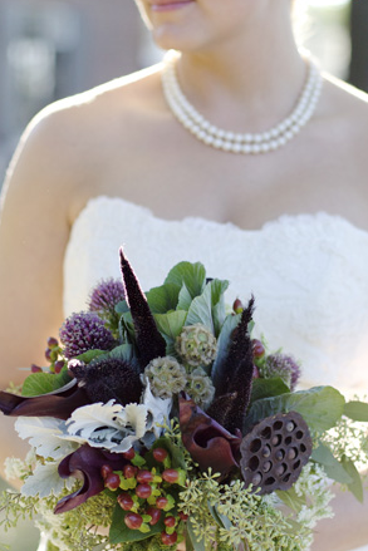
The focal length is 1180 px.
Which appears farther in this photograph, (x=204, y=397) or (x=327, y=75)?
(x=327, y=75)

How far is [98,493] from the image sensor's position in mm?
1787

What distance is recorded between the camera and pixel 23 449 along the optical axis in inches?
89.3

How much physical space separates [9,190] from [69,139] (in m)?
0.16

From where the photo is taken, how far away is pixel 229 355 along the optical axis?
5.77 ft

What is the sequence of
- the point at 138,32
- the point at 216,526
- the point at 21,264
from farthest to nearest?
the point at 138,32, the point at 21,264, the point at 216,526

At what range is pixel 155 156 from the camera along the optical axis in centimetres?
247

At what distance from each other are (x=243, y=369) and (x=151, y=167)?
82 cm

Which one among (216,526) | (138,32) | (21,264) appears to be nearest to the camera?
(216,526)

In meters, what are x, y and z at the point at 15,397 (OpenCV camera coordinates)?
(-0.25, 0.18, 1.74)

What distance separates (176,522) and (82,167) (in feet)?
3.02

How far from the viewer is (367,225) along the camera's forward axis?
2.38 m

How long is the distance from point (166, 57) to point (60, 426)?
115 cm

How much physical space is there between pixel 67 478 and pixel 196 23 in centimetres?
101

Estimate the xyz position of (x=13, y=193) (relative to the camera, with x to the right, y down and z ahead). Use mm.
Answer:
(-351, -168, 2429)

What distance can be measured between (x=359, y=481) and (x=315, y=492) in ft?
0.25

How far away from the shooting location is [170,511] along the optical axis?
1.74m

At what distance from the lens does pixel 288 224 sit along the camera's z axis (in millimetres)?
2377

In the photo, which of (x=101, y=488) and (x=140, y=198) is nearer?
(x=101, y=488)

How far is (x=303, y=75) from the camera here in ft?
8.52

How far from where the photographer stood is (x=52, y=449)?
1737 mm

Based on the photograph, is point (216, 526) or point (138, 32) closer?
point (216, 526)

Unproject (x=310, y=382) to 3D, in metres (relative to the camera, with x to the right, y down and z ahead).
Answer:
(0.25, 0.21, 2.34)
